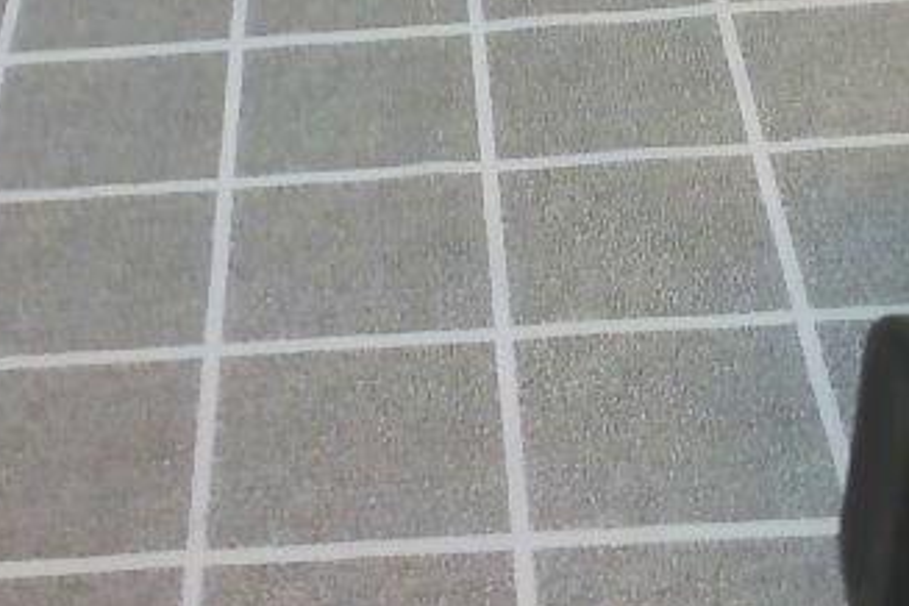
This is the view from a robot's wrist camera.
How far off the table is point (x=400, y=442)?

0.0 cm.

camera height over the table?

21.2 cm.

